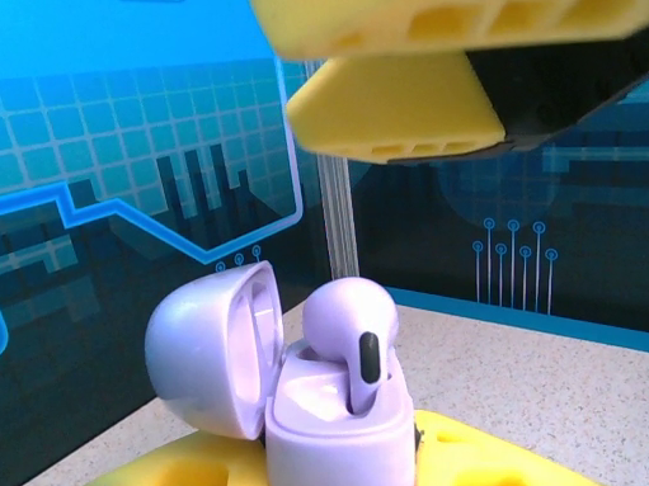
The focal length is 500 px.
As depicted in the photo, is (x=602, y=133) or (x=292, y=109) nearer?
(x=292, y=109)

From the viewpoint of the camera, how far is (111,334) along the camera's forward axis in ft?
1.950

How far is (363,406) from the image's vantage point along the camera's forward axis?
66 mm

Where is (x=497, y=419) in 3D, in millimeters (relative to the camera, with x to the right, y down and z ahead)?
(186, 190, 520)

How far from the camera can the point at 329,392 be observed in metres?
0.069

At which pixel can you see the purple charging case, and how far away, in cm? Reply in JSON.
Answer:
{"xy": [338, 463], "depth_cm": 6.0}

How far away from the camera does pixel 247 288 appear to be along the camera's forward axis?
7.5 cm

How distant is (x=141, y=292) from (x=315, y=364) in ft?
1.950

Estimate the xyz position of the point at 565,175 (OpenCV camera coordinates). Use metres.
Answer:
(0.323, -0.090, 0.652)

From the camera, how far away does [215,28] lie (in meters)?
0.675

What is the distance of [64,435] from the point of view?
558mm

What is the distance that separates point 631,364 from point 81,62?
0.718 m

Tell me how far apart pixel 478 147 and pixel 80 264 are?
52.4cm

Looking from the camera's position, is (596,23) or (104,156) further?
(104,156)

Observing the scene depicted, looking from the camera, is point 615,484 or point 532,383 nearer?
point 615,484

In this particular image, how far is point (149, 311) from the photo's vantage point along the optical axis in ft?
2.078

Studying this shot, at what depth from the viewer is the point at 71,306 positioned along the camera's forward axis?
0.556 metres

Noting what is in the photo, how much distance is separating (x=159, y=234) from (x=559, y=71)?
572mm
